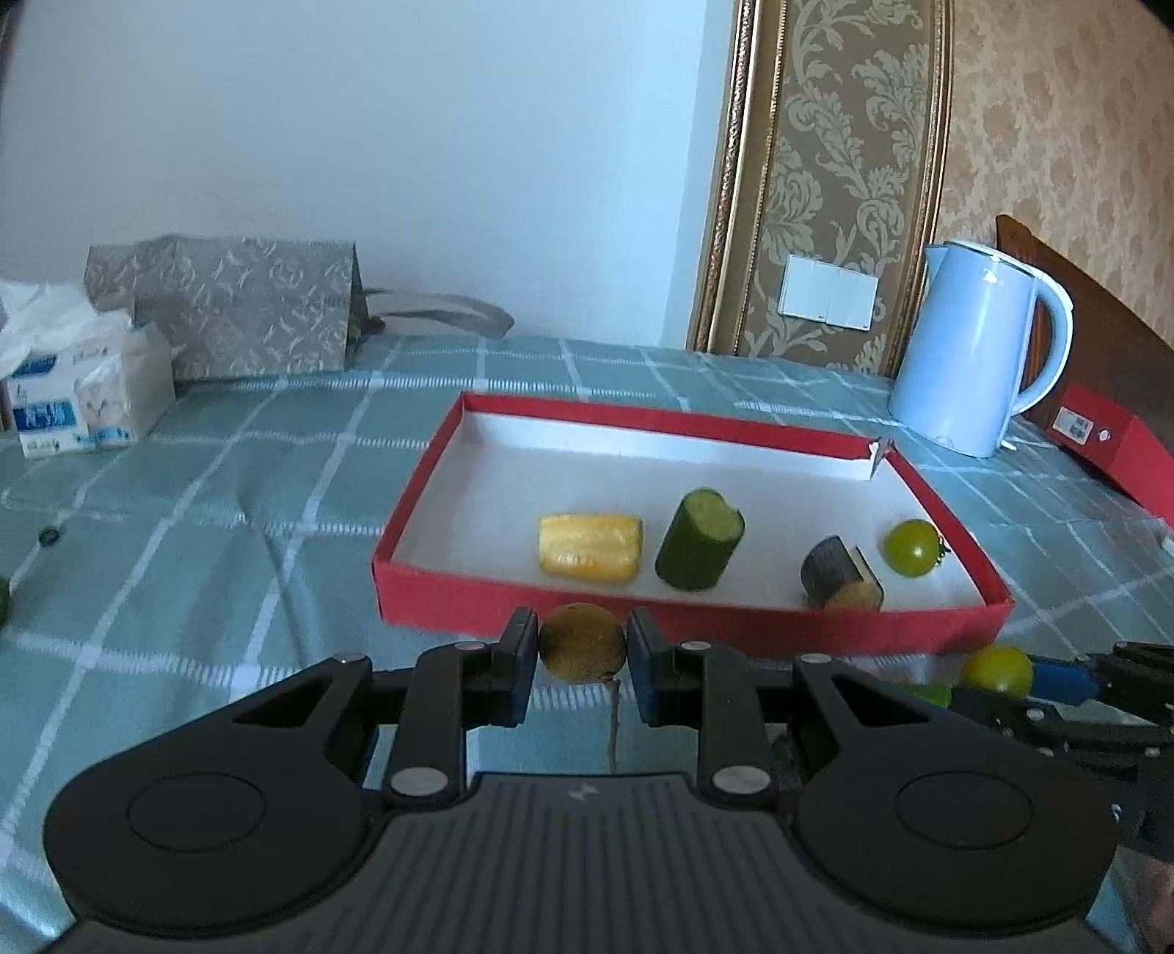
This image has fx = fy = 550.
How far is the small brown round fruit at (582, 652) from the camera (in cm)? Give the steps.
Actual size ~ 2.1 cm
Edge pixels: (582, 603), (582, 682)
Size in the image = 682 - 603 = 79 px
Distance from the camera = focal length * actual size / size in the image = 550 * 2.1 / 79 = 14.6 cm
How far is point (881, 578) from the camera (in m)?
0.283
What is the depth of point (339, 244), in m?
0.402
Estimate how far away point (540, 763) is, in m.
0.173
